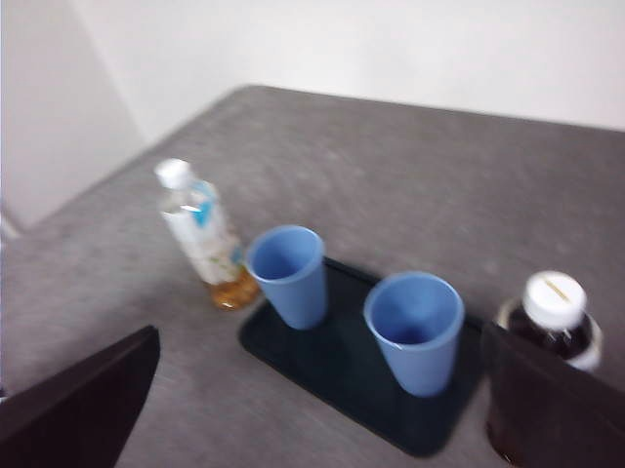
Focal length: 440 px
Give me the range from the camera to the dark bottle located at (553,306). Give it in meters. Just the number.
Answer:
0.266
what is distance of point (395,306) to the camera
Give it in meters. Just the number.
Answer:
0.430
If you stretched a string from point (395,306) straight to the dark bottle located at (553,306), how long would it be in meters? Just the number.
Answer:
0.179
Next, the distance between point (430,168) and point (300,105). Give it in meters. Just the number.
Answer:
0.368
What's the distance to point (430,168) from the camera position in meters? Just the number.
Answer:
0.692
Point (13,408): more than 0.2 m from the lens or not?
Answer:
No
